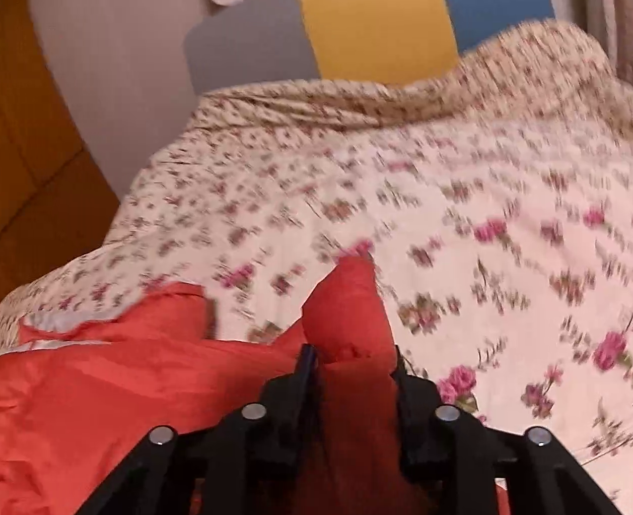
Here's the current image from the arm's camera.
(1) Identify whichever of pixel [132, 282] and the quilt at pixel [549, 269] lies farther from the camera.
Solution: Probably pixel [132, 282].
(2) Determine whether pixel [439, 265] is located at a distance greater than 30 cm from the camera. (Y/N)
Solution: N
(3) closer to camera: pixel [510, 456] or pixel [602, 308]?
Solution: Pixel [510, 456] is the nearer one.
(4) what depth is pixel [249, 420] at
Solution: About 7.3 cm from the camera.
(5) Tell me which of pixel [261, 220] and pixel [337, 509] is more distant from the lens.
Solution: Pixel [261, 220].
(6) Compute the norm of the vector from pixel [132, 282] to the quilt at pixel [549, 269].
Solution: Straight line: 37.3 cm.
